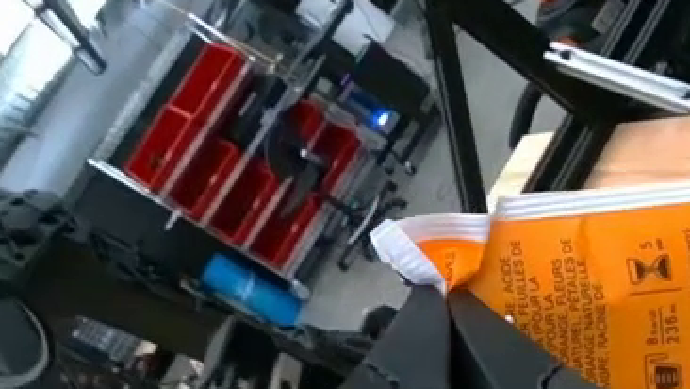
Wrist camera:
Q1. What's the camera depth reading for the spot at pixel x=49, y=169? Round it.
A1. 4.3 metres

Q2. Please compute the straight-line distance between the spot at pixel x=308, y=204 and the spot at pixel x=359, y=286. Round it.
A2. 0.8 metres

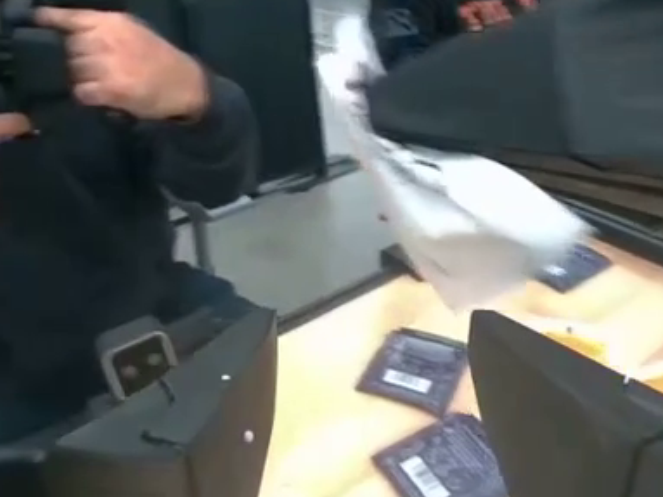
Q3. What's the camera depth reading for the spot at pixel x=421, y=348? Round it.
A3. 0.4 metres

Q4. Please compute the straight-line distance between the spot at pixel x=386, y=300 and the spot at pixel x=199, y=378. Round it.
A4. 0.4 metres

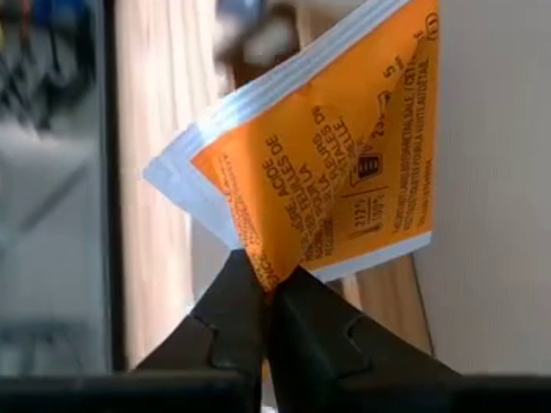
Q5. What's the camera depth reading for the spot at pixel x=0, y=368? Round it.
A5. 2.5 metres

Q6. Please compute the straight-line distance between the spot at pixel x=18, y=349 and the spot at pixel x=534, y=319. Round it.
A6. 2.9 metres

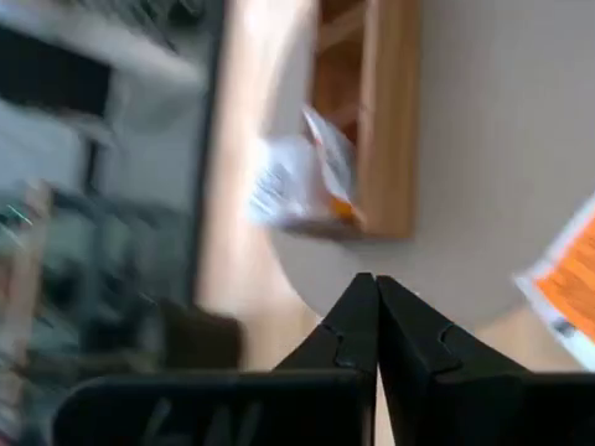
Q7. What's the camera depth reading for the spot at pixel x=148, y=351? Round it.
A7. 0.4 metres

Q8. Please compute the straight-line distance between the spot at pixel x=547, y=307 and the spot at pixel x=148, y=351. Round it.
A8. 0.4 metres

